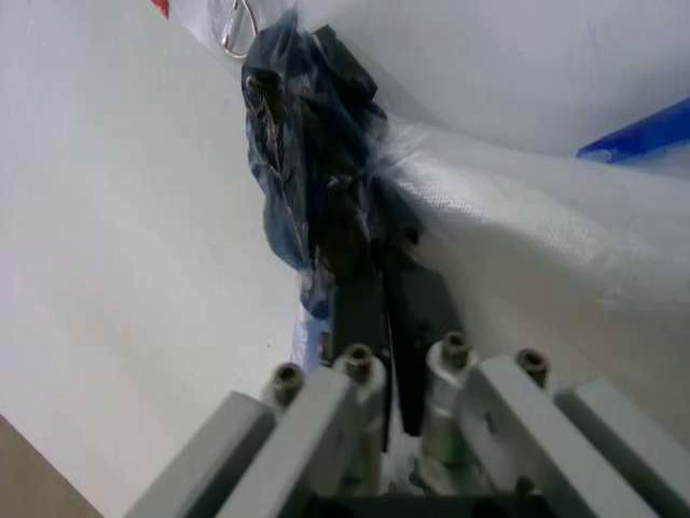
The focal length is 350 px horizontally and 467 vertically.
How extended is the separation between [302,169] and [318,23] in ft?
0.187

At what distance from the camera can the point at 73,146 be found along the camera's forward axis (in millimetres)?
241

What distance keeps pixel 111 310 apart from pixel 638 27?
37.5cm

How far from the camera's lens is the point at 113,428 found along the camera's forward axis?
17.10 inches

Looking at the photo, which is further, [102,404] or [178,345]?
[102,404]

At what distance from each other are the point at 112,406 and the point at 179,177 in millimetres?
303

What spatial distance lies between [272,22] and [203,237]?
119 mm

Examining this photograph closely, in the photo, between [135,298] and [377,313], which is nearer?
[377,313]

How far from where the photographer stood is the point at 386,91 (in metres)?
0.146

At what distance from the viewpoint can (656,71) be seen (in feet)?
0.364

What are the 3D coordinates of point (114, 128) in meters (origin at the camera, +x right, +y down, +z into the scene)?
(-0.143, -0.063, 0.219)

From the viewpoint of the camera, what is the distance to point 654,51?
11.0cm

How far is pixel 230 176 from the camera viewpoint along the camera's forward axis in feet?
0.651

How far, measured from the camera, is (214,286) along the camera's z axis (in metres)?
0.244

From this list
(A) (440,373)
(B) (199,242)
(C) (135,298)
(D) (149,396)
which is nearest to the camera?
(A) (440,373)

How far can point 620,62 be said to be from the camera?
0.373ft

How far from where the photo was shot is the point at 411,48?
0.448 feet

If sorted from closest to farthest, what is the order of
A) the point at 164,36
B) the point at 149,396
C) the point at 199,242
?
the point at 164,36 → the point at 199,242 → the point at 149,396

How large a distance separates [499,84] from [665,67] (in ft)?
0.158

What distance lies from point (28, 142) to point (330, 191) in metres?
0.270

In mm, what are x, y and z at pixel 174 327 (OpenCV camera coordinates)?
(-138, 40, 286)

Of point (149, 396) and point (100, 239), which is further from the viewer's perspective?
point (149, 396)

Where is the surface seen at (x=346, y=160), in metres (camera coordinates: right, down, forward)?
(0.002, -0.028, 0.126)
